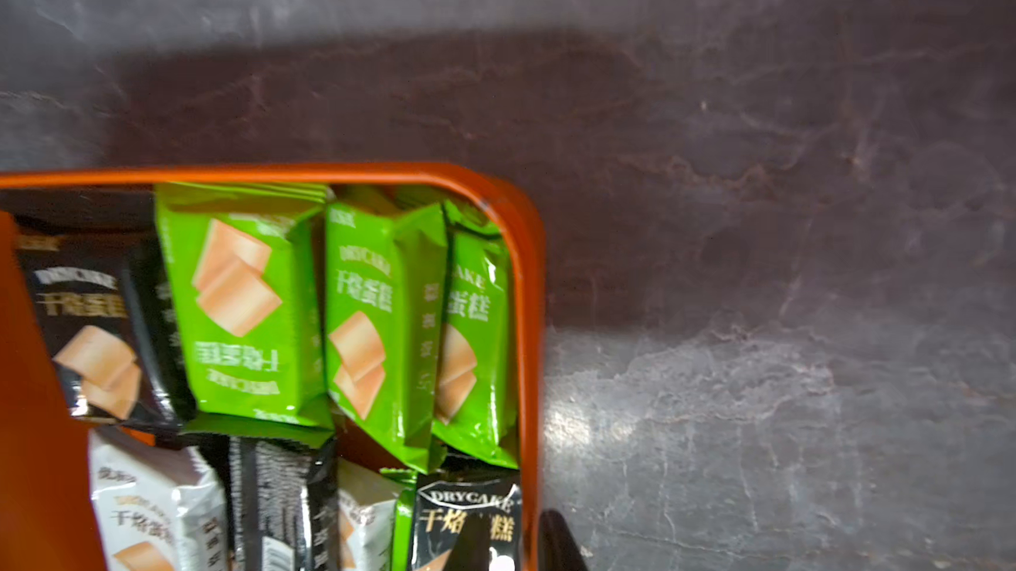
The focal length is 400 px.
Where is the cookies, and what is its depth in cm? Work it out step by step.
Location: (244, 297)
Edges: (174, 306), (322, 304)
Apparent size = √((322 - 174)² + (306 - 304)²) = 148 px
Actual size ≈ 4.7 cm
Distance from the camera = focal length · actual size / apparent size = 400 · 4.7 / 148 = 12.7 cm
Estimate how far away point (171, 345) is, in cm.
13.5
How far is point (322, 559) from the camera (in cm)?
14.1
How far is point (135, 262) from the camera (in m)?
0.126
